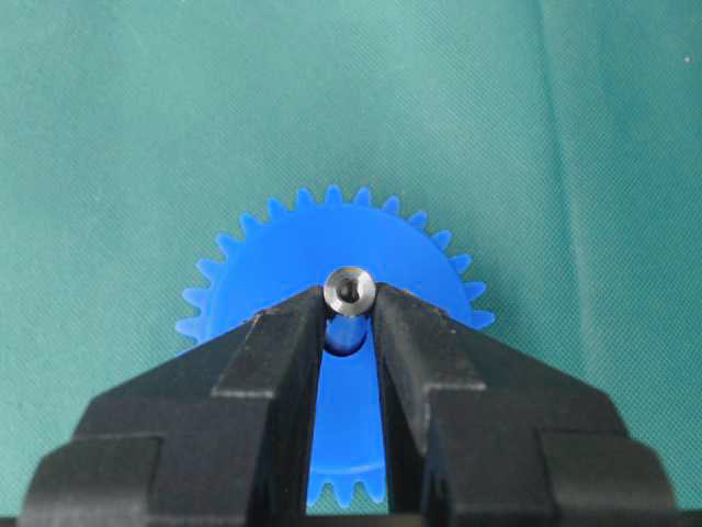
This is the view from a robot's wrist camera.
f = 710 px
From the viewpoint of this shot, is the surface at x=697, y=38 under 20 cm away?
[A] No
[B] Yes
[A]
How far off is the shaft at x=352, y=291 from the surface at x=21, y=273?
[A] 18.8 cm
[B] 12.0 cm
[B]
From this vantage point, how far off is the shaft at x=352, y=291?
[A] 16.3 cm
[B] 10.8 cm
[A]
